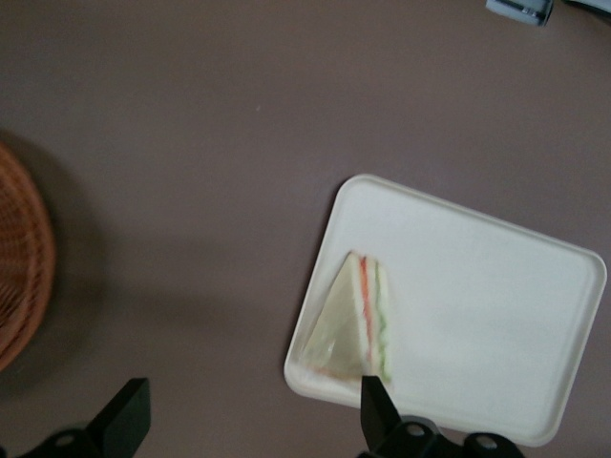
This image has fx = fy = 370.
Would the spot at pixel x=63, y=269 be more than 20 inches from the camera in this shot? Reply YES or NO. -> NO
Camera distance of the spot at pixel x=548, y=374? -> 19 inches
Looking at this photo, what's the depth of the spot at pixel x=295, y=162? -> 17 inches
The spot at pixel x=74, y=340 is how far from the camera? -> 16 inches
